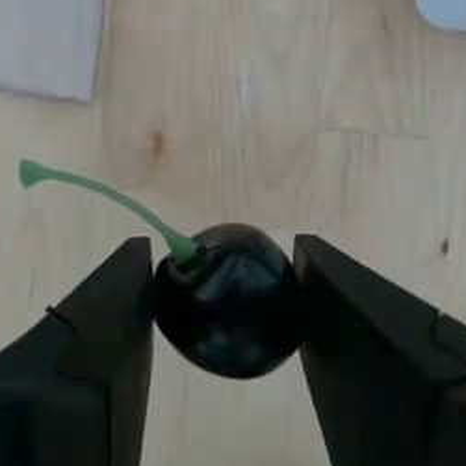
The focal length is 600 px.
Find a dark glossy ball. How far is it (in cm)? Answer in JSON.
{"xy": [229, 294], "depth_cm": 9.2}
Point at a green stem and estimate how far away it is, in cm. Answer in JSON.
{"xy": [188, 245], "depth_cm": 9.9}
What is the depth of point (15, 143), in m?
0.26
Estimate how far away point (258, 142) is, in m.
0.26
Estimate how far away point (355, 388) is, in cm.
7.6
